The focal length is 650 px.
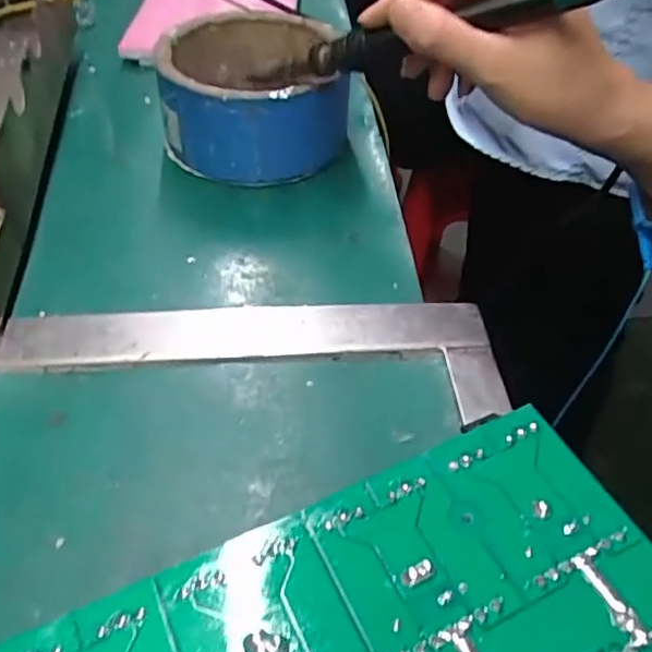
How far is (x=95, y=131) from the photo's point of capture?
0.47m

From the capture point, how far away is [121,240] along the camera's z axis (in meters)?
0.38

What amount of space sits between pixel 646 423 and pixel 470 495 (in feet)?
4.15

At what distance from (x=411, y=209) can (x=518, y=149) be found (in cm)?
60.0

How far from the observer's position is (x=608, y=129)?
1.017 feet

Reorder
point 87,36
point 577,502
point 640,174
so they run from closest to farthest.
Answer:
point 577,502, point 640,174, point 87,36

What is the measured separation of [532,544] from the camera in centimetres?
19.5

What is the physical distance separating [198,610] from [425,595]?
0.210 ft

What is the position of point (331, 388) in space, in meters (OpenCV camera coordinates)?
(0.003, 0.030, 0.305)

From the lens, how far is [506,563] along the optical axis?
190mm

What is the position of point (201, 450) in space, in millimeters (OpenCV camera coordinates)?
(-54, 54, 281)

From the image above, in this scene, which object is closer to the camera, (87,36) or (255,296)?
(255,296)

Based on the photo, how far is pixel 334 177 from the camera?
0.42 m

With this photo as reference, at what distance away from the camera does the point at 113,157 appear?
0.44m

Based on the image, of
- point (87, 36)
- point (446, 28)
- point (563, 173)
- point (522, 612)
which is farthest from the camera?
point (87, 36)

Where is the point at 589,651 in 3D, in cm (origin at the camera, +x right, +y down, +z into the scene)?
(7.1, 8.7, 17.4)

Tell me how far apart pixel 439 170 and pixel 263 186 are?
681 millimetres

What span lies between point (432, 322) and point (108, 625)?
20.7 cm

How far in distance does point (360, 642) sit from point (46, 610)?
0.13 m

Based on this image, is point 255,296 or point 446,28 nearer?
point 446,28

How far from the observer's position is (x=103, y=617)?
17.9cm

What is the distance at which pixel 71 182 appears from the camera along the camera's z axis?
1.370ft

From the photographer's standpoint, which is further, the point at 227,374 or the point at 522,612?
the point at 227,374
